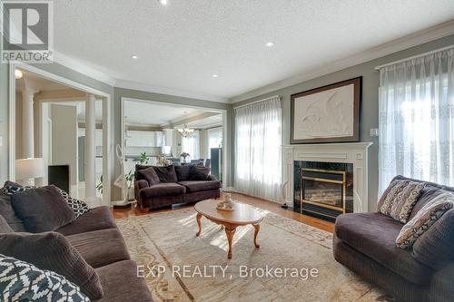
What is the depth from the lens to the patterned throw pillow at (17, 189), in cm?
187.2
